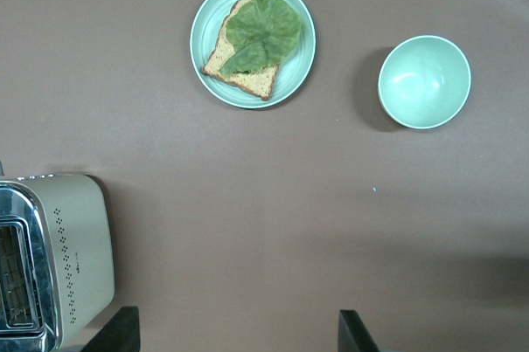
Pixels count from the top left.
Question: The toaster at (44, 266) — depth?
a: 0.24 meters
b: 0.44 meters
Answer: b

Question: Is the toaster at (44, 266) leftward or rightward of the gripper?
a: right
b: left
Answer: b

